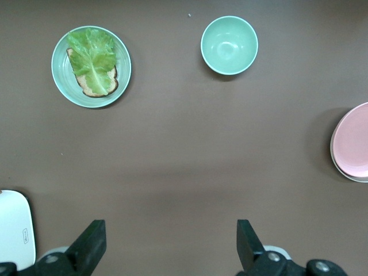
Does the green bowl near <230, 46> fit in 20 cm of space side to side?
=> Yes.
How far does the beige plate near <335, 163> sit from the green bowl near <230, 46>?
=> 40.0 cm.
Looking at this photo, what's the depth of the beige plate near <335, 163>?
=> 56.3 cm.
